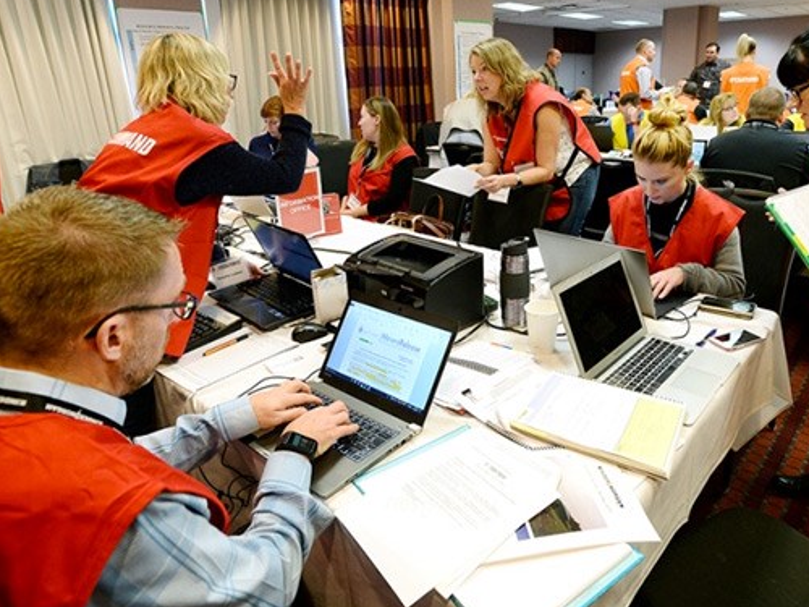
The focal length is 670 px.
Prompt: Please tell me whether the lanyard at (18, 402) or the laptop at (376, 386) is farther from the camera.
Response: the laptop

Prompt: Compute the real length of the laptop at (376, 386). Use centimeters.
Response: roughly 32.3 cm

